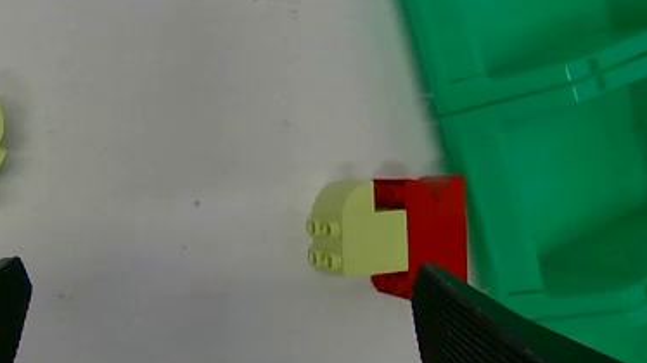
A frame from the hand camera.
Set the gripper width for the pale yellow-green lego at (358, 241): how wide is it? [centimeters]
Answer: About 5.0 centimeters
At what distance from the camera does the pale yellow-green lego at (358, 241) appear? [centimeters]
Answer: About 34.0 centimeters
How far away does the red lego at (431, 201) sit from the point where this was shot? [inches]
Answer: About 13.8 inches
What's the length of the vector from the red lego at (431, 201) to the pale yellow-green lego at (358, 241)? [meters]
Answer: About 0.046 meters
